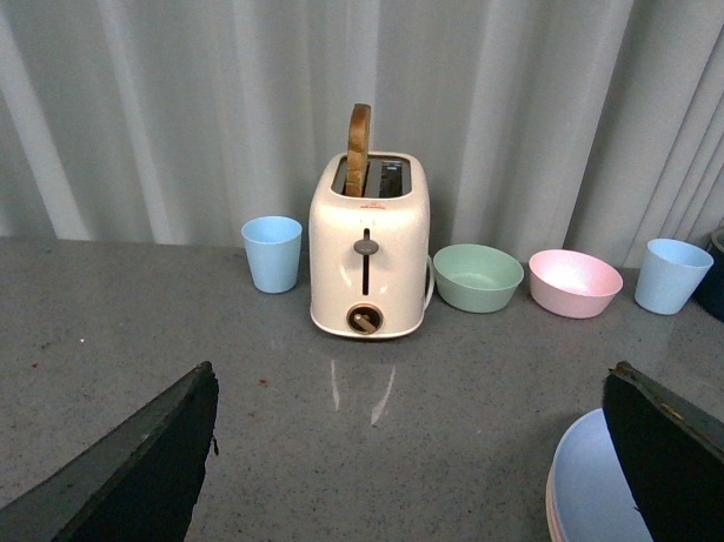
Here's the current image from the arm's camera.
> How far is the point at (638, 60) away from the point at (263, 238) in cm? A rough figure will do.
54cm.
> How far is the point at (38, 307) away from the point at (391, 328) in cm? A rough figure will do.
46cm.
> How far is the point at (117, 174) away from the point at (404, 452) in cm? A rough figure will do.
61cm.
